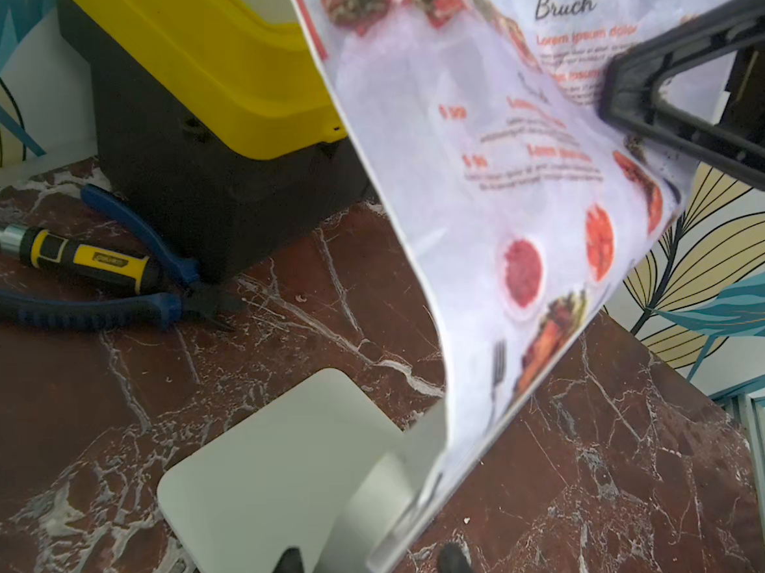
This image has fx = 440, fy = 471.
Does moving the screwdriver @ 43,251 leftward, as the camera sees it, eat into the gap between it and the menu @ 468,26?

no

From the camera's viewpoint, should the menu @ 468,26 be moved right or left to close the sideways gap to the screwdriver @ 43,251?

left

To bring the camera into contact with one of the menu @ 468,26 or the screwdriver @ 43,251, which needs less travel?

the menu

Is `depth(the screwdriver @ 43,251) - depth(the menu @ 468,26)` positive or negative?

positive

